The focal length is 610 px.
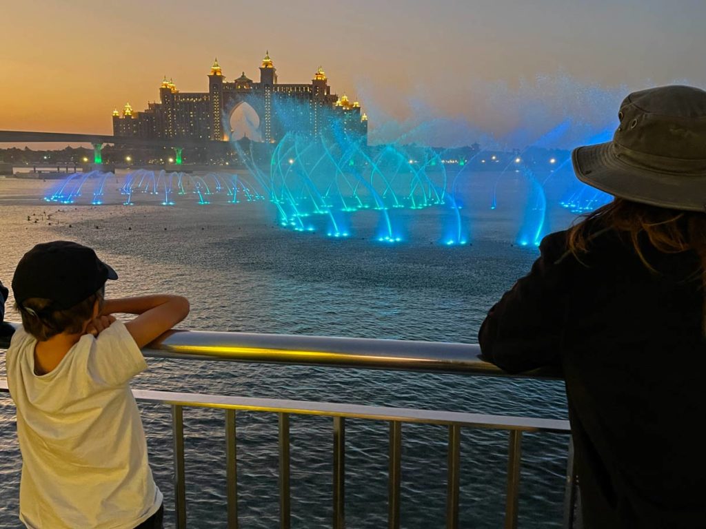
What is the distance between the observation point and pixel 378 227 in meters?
49.4

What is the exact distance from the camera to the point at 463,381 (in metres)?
15.3

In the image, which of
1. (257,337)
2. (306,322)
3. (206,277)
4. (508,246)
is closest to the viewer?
(257,337)

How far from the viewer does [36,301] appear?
5.21ft

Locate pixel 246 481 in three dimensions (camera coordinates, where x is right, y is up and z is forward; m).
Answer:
(-1.85, -3.77, 10.63)

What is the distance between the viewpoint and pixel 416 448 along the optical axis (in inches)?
452

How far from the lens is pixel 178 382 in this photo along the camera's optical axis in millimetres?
15758

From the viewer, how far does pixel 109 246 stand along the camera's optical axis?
127ft

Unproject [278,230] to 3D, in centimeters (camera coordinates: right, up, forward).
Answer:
(-583, 266, 4759)

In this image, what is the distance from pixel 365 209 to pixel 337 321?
49780 mm

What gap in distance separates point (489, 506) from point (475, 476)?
2.62 ft

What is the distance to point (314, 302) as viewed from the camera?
23719mm

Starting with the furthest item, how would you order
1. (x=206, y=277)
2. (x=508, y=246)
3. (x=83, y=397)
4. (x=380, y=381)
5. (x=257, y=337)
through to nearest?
(x=508, y=246), (x=206, y=277), (x=380, y=381), (x=257, y=337), (x=83, y=397)

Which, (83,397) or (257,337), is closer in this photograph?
(83,397)

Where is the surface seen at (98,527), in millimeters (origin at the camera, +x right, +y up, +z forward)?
(-725, -751, 1739)

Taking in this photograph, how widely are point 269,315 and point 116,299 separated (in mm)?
20207

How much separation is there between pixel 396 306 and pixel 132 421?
21.1 meters

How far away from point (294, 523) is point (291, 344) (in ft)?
28.2

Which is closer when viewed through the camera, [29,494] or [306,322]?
[29,494]

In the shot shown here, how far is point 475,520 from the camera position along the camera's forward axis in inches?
380

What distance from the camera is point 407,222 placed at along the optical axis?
176 feet

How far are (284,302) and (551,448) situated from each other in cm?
1362
